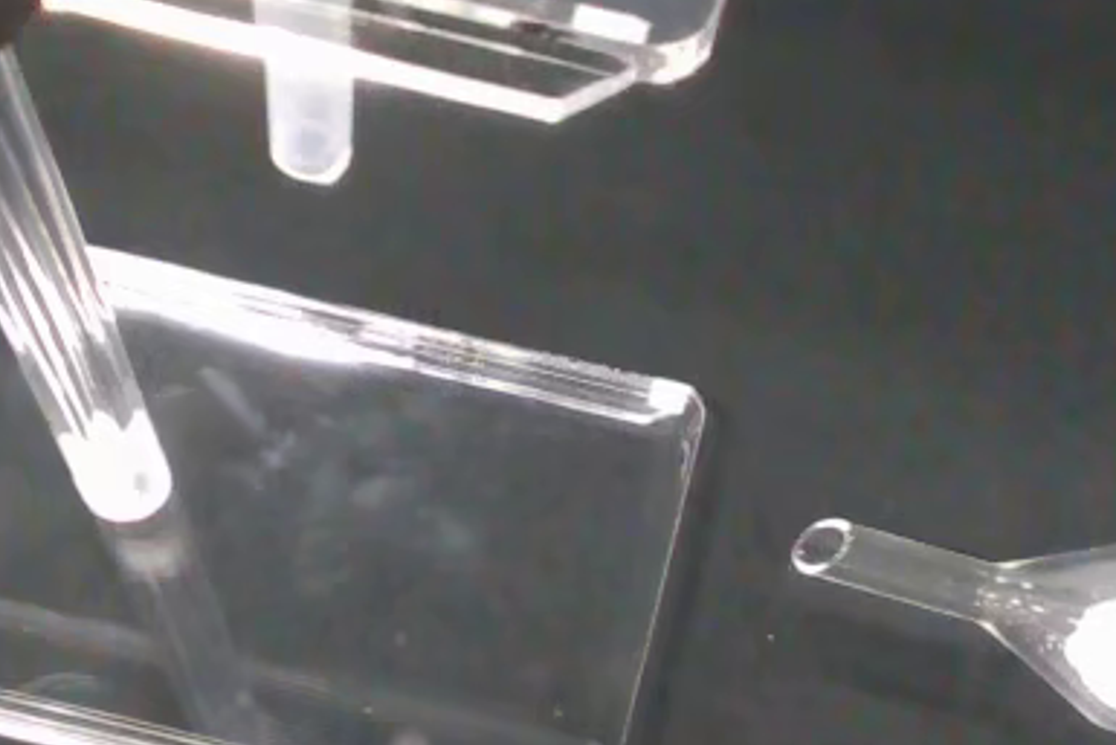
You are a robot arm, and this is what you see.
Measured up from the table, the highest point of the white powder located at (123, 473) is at 1.2 in.
